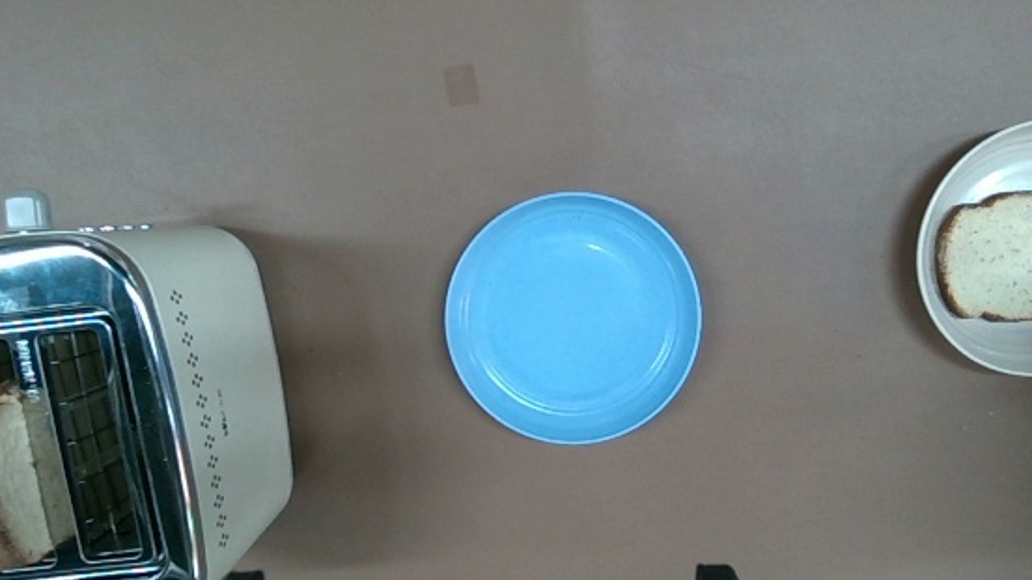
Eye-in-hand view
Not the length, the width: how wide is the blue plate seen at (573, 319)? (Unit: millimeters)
201 mm
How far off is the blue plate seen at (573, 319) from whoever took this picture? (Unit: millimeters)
579 mm
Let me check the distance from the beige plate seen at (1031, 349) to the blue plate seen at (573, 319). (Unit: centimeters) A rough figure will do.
37 cm
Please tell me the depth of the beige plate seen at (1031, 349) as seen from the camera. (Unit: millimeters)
572 mm
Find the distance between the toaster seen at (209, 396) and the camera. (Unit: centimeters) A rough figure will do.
46 cm
